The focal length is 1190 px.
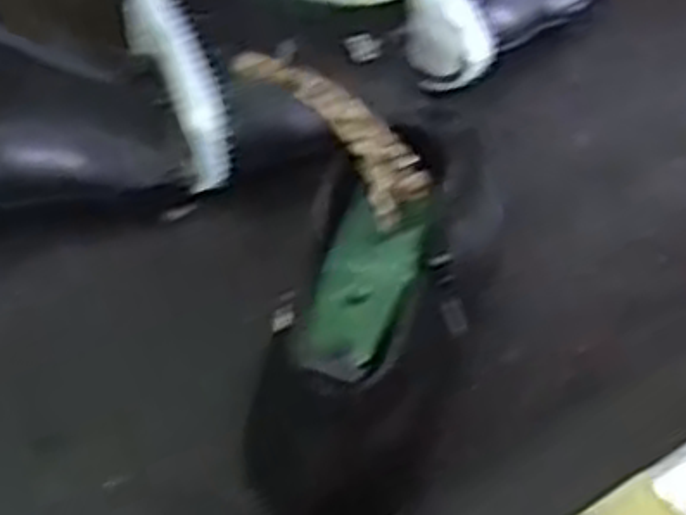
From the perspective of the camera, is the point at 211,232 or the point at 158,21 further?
the point at 158,21

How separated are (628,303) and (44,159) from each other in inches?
11.90

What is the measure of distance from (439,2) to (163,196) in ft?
0.673

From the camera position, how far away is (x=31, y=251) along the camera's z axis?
23.79 inches

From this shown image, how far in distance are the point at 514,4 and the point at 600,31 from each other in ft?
0.231

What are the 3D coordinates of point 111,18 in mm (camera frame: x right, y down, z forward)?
(-146, -151, 749)

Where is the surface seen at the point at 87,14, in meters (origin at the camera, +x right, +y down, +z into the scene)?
(-0.160, -0.153, 0.745)

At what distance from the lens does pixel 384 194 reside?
1.487 ft

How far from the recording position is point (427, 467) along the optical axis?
50.6cm

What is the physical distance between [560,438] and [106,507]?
0.205 meters

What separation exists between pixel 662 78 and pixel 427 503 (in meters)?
0.379

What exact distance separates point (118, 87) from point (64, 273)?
0.381 ft

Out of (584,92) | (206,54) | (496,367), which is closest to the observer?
(496,367)

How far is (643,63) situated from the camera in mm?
768

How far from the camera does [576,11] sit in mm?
772

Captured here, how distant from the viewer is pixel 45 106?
620 mm

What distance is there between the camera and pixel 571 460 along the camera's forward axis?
21.36 inches

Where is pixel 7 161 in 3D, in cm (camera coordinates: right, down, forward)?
(-16.9, -4.9, 60.1)

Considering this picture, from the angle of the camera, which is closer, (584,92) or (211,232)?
(211,232)

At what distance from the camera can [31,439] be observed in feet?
1.748

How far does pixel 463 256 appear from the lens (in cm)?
57.8

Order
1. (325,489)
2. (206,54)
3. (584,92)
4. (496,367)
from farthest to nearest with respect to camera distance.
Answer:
(584,92) → (206,54) → (496,367) → (325,489)

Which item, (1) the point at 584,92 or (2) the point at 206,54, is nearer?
(2) the point at 206,54
